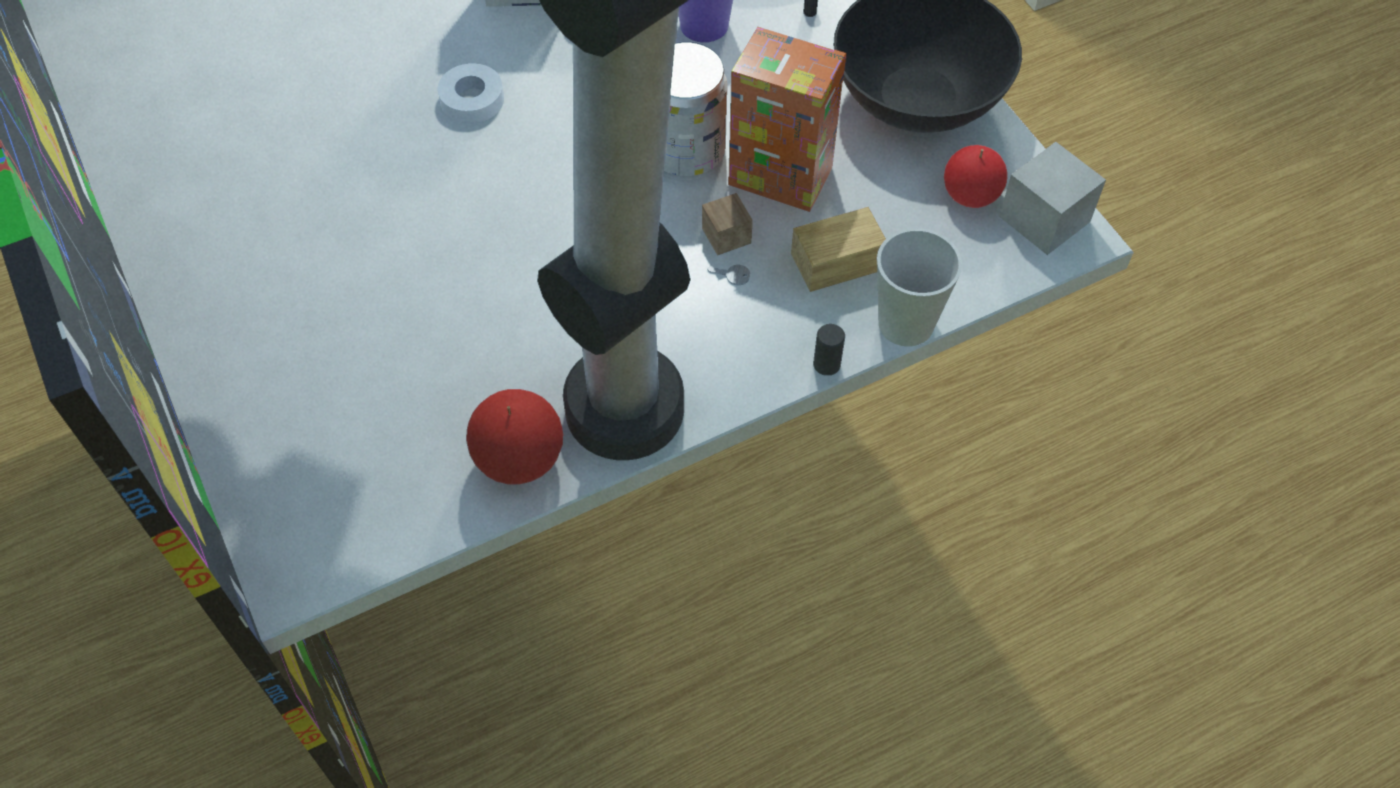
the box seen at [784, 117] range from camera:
4 ft
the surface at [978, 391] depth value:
8 ft
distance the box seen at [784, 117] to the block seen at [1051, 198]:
1 ft
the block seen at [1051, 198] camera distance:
4 ft
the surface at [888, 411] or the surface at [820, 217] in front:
The surface at [820, 217]
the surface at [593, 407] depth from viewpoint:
4 ft
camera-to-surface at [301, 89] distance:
5 ft
